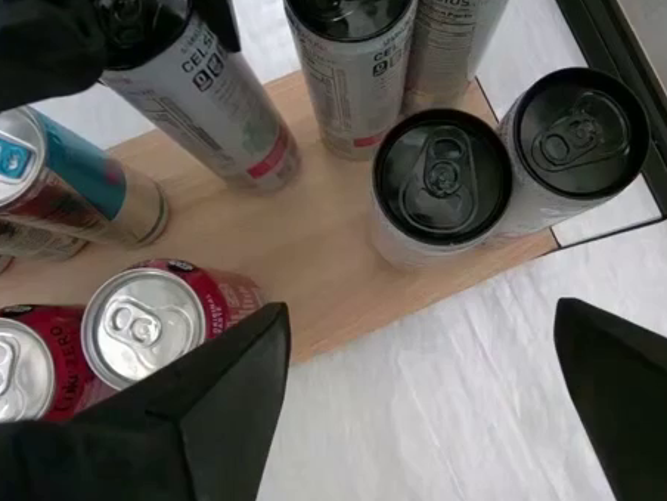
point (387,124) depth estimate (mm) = 296
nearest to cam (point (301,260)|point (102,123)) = point (301,260)
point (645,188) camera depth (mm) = 364
